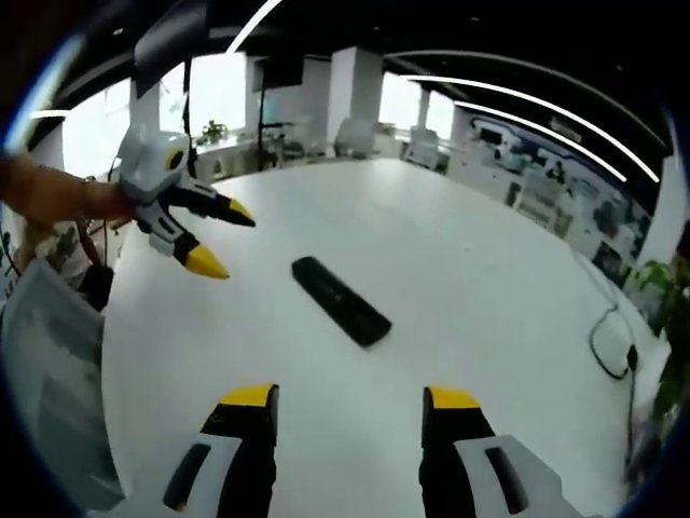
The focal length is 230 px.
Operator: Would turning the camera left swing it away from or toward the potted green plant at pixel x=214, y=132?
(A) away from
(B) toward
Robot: (B)
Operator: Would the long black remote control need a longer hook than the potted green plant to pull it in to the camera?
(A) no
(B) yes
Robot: (A)
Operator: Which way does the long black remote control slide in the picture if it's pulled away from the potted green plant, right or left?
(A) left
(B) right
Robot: (B)
